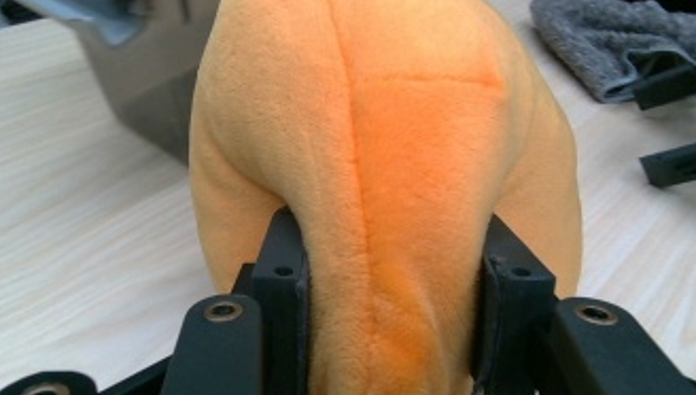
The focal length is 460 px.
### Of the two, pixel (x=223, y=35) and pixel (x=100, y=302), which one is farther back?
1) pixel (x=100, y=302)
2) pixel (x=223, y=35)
1

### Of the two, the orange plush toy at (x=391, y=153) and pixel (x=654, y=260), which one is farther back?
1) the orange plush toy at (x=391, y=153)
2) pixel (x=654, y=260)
2

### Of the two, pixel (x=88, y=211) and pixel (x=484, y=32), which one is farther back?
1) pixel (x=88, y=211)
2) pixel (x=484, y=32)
1

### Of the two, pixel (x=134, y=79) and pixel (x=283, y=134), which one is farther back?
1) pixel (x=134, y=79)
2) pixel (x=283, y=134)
1

